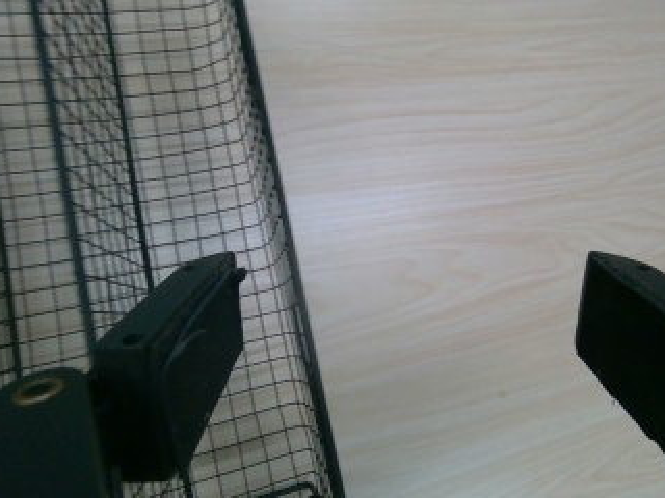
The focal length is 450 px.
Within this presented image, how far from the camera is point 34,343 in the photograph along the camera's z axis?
0.26 m

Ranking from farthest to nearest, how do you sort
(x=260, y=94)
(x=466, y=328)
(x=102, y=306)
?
1. (x=466, y=328)
2. (x=102, y=306)
3. (x=260, y=94)

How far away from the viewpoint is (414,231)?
12.94 inches

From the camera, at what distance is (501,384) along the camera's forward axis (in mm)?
323

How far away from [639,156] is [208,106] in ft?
1.20

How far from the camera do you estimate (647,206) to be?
1.242ft

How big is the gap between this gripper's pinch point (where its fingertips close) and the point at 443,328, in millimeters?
224

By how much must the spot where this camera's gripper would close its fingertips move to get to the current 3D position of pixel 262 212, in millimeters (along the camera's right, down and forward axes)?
(-64, -32, 195)

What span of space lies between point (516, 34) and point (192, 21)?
0.866ft

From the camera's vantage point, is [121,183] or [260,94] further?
[121,183]

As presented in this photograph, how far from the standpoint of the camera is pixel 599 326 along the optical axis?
88 millimetres

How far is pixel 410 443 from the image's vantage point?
0.30 meters

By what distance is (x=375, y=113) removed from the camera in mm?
337

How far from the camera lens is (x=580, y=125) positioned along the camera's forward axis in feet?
1.24

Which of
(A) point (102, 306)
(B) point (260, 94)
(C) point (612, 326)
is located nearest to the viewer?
(C) point (612, 326)

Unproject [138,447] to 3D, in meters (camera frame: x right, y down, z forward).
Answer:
(-0.029, 0.030, 0.069)

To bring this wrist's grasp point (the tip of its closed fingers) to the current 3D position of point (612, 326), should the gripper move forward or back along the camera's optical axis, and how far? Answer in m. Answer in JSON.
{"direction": "back", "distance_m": 0.028}

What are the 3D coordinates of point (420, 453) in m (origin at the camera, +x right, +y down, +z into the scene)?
(0.061, 0.140, 0.304)

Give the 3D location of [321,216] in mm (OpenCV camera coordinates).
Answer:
(-7, -22, 316)

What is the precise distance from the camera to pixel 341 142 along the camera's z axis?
328mm

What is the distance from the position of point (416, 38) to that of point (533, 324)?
9.60 inches

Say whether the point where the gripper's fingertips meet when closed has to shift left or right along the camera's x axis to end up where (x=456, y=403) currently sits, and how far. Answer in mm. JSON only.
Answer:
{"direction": "right", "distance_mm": 70}

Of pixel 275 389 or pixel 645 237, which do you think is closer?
pixel 275 389

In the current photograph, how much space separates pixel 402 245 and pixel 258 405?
0.476ft

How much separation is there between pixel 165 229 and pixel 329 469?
0.18m

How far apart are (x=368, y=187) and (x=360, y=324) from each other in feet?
0.32

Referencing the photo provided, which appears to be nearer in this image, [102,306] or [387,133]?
[102,306]
